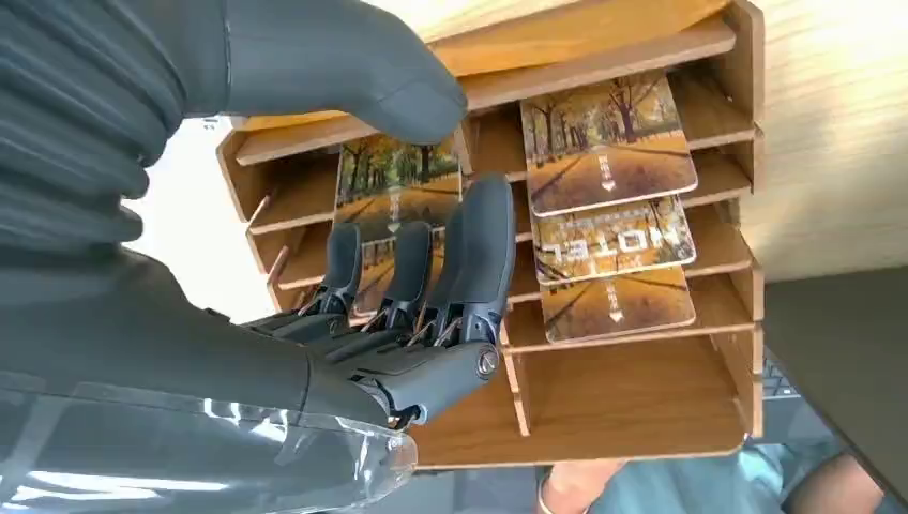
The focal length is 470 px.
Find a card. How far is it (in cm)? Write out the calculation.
Position in the image: (603, 134)
Edges: (526, 159), (681, 128)
Span in the image = sqrt((681 - 526)**2 + (159 - 128)**2) = 158 px
Actual span ~ 5.4 cm
Distance from the camera = focal length * actual span / span in the image = 470 * 5.4 / 158 = 16.1 cm
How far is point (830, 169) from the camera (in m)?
0.25
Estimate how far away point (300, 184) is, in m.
0.23
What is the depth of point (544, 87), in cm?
16.5
